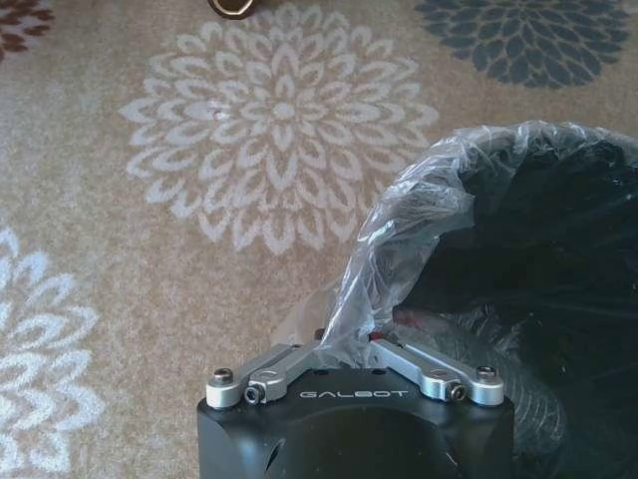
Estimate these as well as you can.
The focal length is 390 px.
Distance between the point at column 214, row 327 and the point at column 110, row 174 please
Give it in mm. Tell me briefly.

Straight-line distance, the point at column 214, row 327 to the point at column 110, row 174: 258 mm.

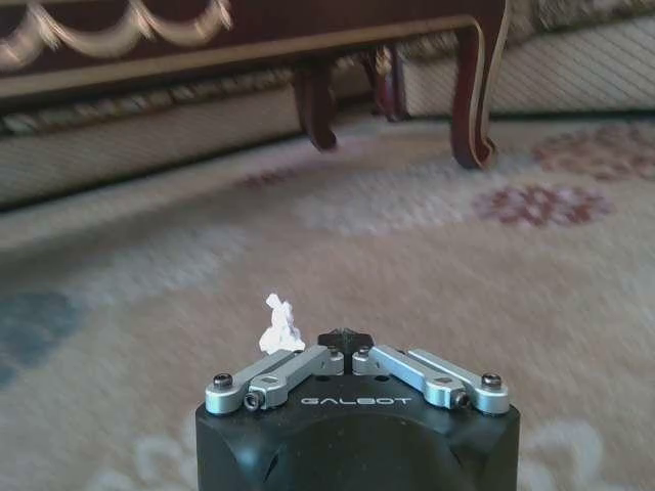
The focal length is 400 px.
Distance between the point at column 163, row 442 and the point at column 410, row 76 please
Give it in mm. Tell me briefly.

Straight-line distance, the point at column 163, row 442 to the point at column 410, row 76: 1656 mm.

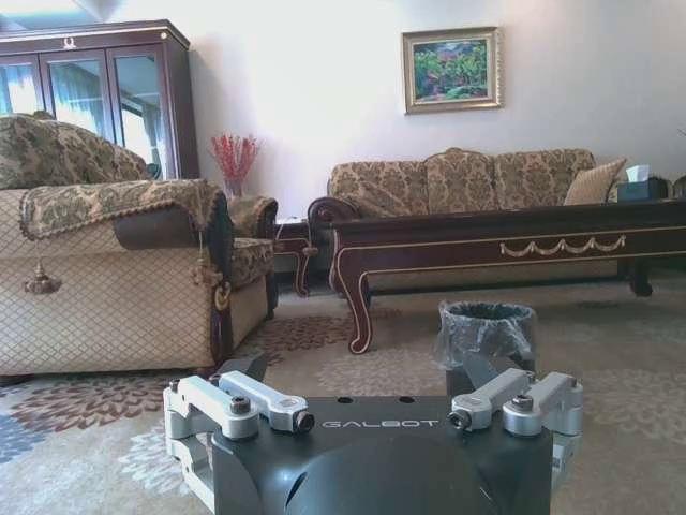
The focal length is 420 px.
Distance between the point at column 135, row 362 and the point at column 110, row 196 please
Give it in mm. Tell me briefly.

Straight-line distance, the point at column 135, row 362 to the point at column 110, row 196: 562 mm.

